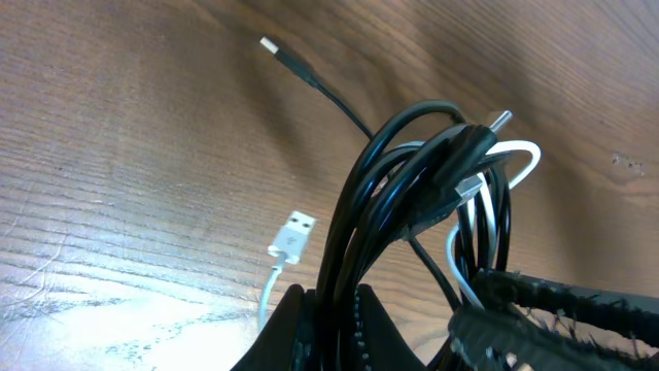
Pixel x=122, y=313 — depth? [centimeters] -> 20.5 centimeters.
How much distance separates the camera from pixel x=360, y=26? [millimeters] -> 258 millimeters.
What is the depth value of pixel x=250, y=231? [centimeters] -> 23.4 centimeters.
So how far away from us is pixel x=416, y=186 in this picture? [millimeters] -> 94 millimeters.
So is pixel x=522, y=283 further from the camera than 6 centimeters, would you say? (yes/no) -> Yes.
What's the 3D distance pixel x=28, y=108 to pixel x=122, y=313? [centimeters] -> 12.8 centimeters.
